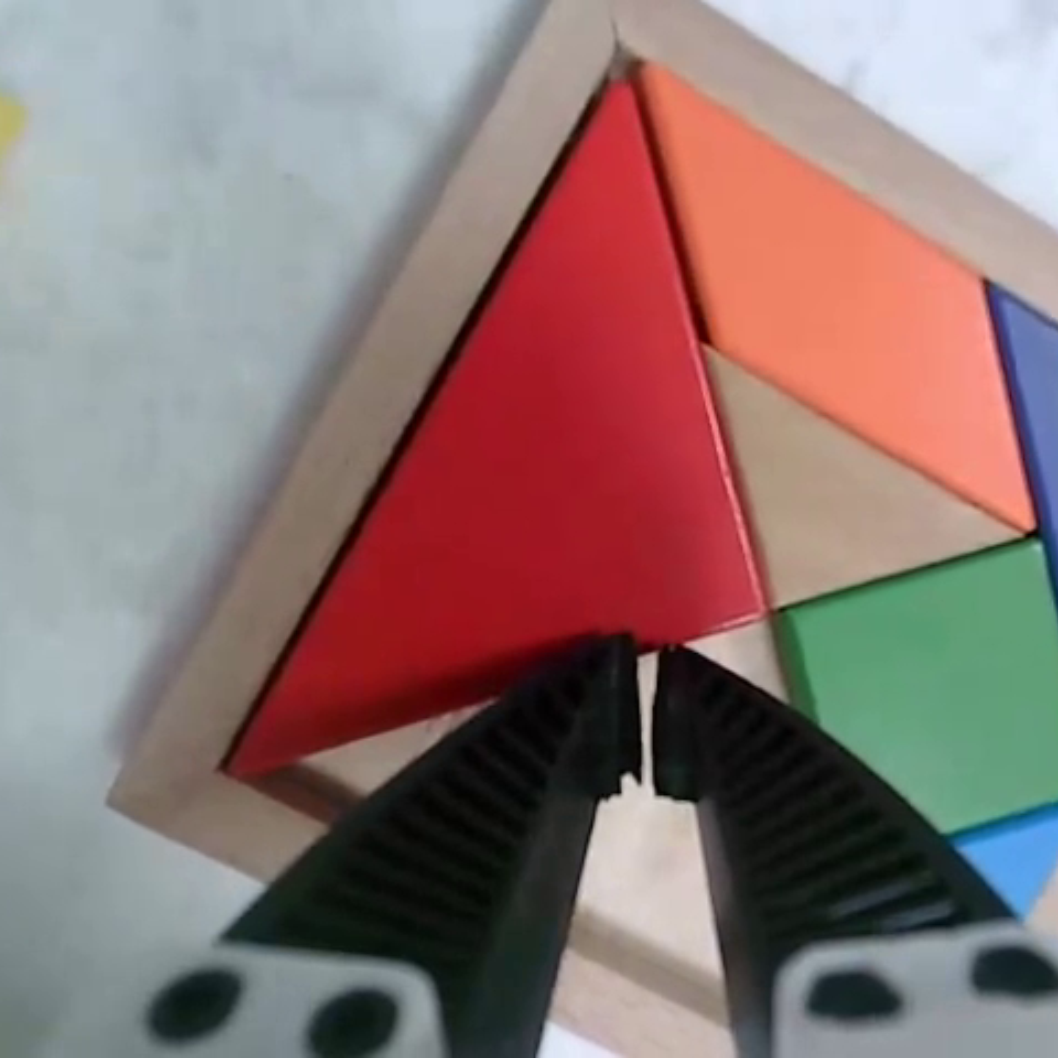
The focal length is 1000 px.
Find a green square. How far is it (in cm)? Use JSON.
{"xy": [931, 671], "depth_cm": 12.9}
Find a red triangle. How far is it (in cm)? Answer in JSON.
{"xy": [558, 505], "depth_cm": 12.3}
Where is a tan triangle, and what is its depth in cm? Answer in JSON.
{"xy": [847, 516], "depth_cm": 12.6}
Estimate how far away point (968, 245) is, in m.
0.125
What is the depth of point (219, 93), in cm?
12.3
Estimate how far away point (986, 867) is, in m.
0.133
